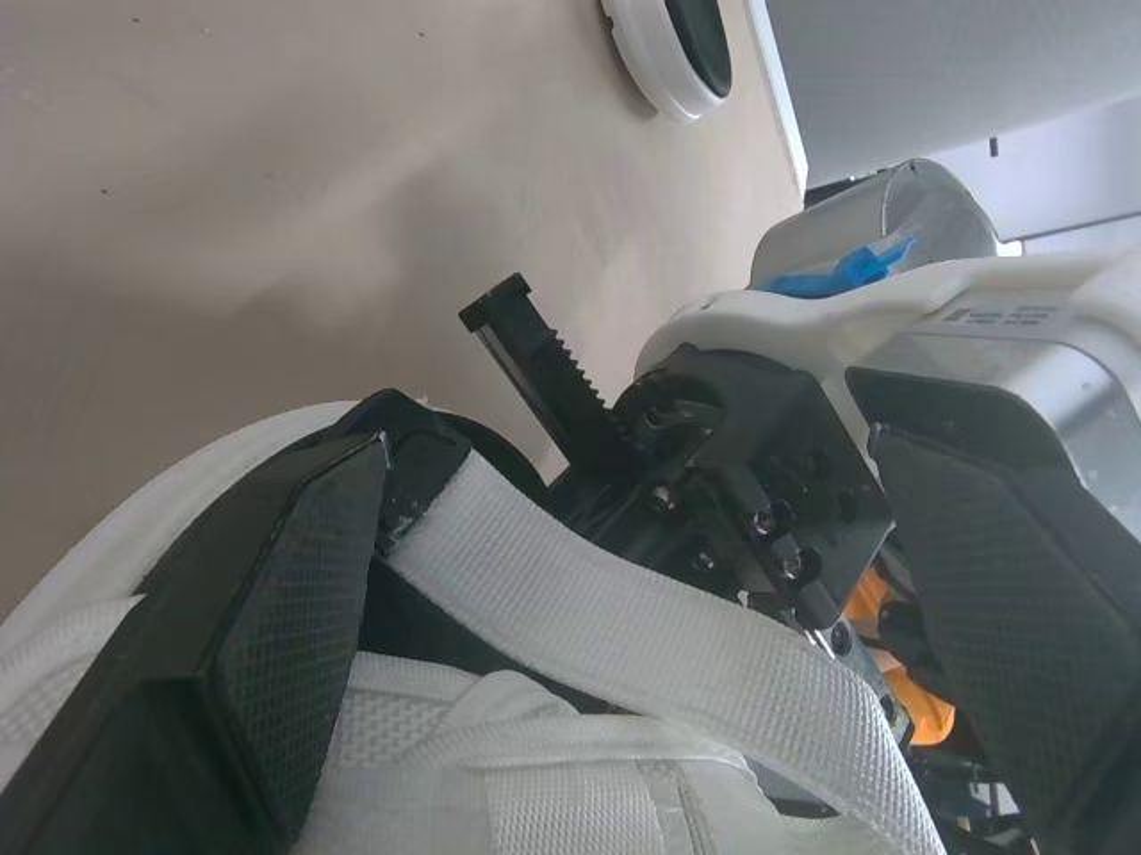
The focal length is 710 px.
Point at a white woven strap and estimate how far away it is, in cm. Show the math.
Pixel: (615, 631)
Edge pixels: (426, 513), (923, 801)
Size in the image = sqrt((923 - 426)^2 + (801 - 513)^2) = 574 px
Physical size ≈ 7.9 cm
Distance from the camera = focal length * physical size / size in the image = 710 * 7.9 / 574 = 9.8 cm
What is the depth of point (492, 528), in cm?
10.9
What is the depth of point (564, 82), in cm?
26.0
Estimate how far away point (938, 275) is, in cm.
11.7
